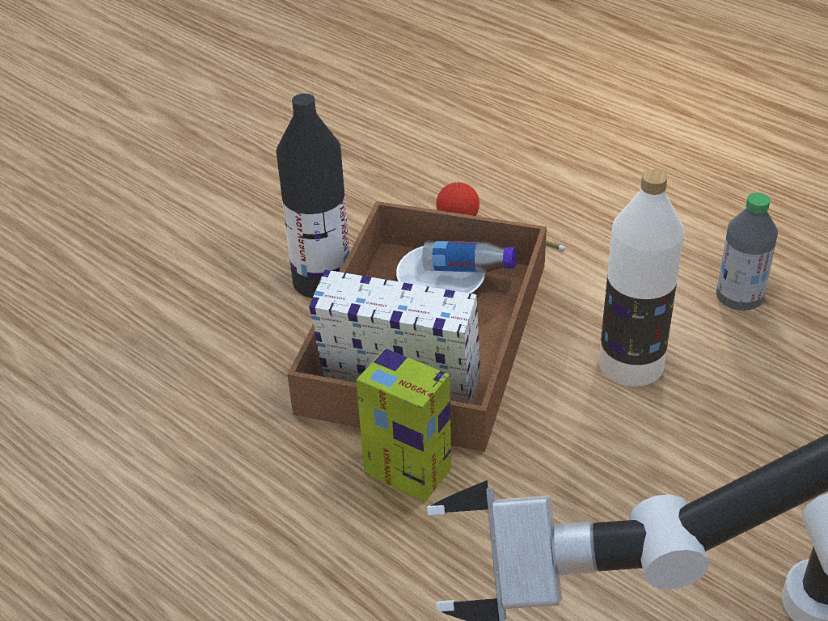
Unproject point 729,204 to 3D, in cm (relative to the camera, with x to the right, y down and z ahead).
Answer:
(49.7, -16.6, 191.1)

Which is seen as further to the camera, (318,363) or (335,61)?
(335,61)

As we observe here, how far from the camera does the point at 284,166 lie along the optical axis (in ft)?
5.36

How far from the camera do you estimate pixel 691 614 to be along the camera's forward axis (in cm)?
135.5

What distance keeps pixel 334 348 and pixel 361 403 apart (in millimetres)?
148

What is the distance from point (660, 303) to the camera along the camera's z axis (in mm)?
1527

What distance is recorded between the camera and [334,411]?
157.2 cm

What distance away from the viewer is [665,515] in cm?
117.1

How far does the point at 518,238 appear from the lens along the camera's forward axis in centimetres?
178.2

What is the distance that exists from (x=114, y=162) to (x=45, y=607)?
892mm

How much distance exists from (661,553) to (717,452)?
1.368 feet

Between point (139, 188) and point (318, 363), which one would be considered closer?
point (318, 363)

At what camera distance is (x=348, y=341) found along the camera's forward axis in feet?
5.05

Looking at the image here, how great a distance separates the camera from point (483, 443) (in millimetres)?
1533

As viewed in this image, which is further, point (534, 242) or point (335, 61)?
point (335, 61)

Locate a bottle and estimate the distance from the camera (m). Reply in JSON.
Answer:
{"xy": [466, 256], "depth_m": 1.724}

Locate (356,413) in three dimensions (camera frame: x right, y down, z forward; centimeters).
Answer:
(-7.4, 13.3, 156.3)

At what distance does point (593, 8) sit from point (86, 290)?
1178 mm
